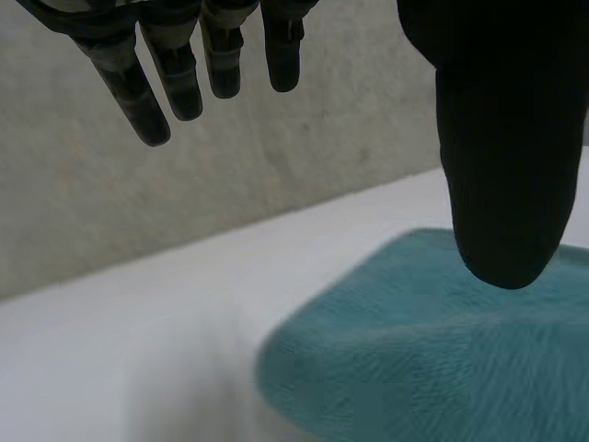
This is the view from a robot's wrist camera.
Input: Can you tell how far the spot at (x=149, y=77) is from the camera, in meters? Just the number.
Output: 0.550
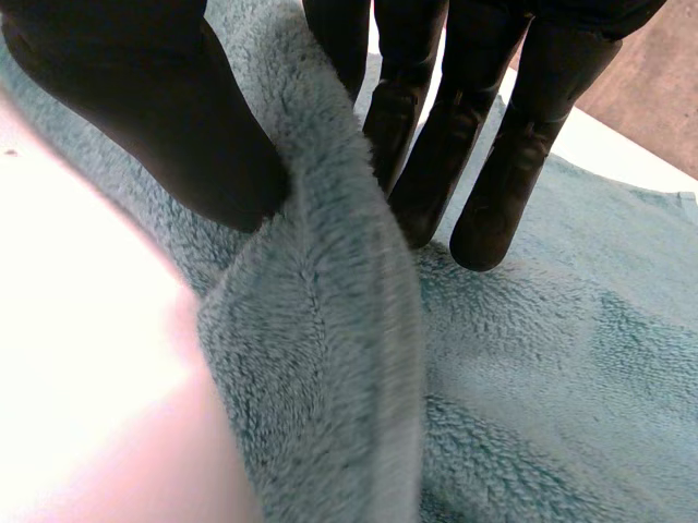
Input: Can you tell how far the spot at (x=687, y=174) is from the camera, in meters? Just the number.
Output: 0.554
